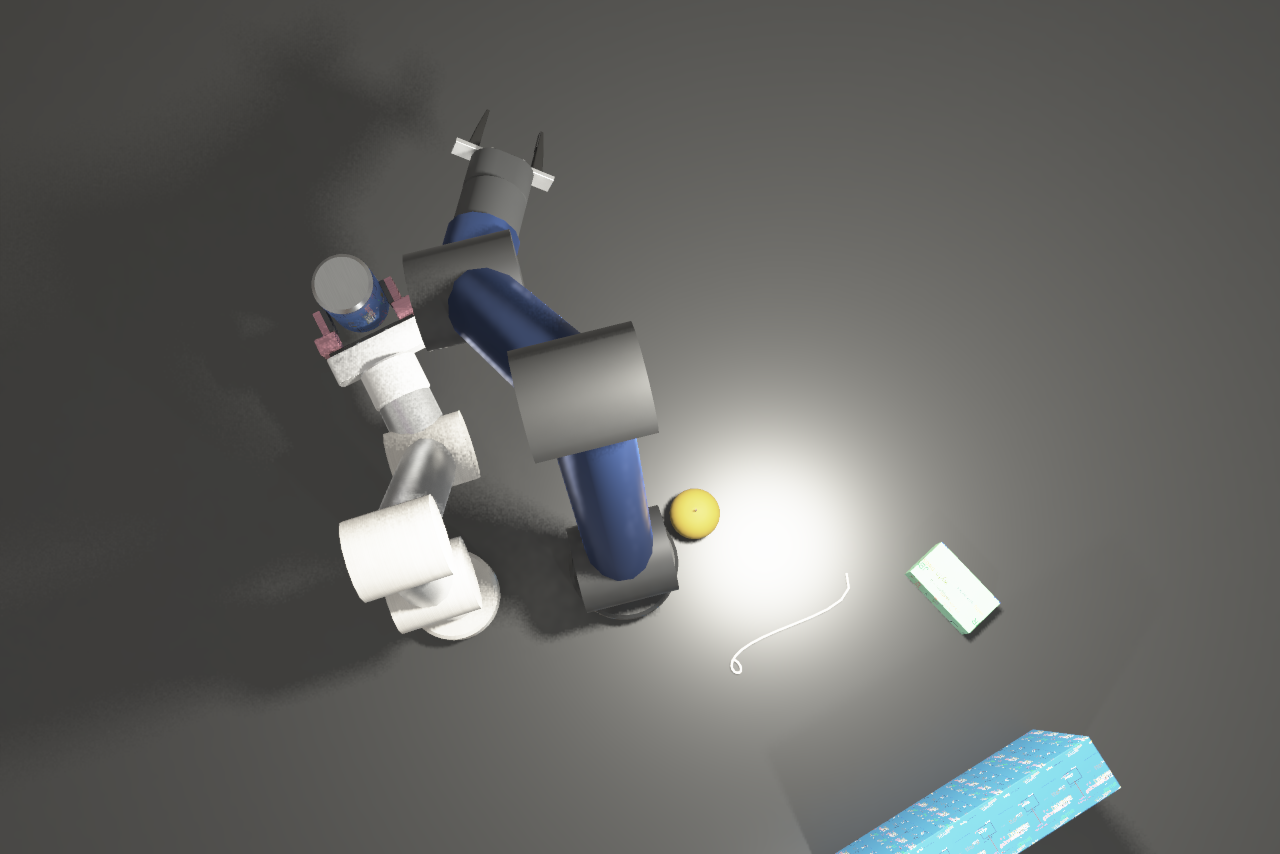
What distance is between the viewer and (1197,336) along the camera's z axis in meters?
1.58

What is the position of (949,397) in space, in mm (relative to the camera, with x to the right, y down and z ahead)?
(379, -36, 1571)

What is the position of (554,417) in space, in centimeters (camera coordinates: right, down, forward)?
(-6.9, -0.8, 102.9)

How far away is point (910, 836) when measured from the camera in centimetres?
133.5

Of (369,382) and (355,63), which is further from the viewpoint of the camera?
(355,63)

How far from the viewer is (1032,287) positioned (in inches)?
62.89

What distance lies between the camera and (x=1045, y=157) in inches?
64.20

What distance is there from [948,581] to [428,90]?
89.4 cm

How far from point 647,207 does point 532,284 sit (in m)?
0.18

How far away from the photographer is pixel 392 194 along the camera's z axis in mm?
1626

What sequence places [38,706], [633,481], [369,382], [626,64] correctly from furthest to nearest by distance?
[626,64], [38,706], [369,382], [633,481]

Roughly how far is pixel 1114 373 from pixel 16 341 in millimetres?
1355

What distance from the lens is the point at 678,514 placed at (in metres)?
1.50

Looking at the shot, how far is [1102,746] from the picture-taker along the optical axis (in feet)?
4.89

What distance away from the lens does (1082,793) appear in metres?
1.29

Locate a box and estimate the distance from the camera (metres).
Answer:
(952,588), 1.490 metres

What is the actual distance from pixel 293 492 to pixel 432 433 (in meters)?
0.26

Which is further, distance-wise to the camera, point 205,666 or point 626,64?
point 626,64
